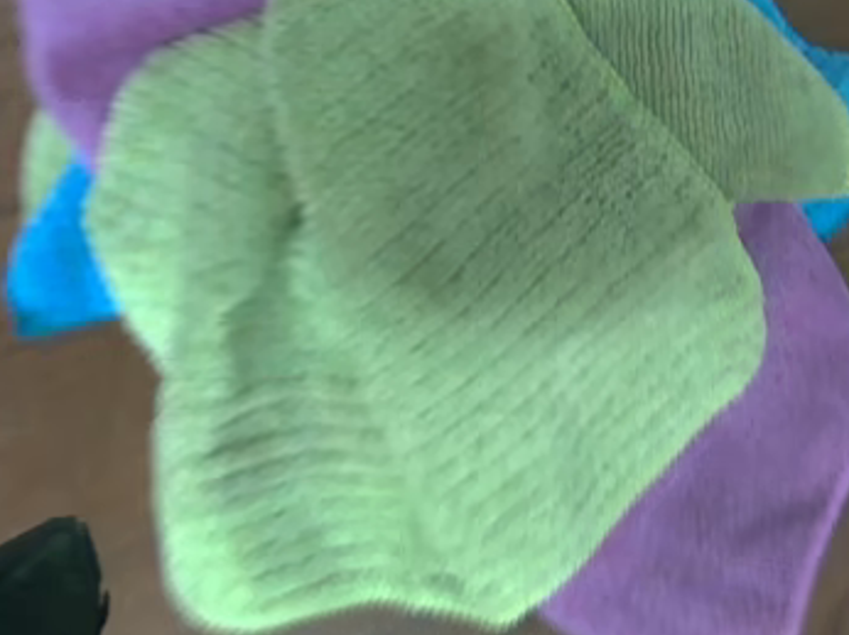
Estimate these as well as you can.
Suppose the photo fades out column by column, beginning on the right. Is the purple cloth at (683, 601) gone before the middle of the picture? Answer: yes
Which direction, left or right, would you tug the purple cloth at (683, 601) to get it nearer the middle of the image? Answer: left
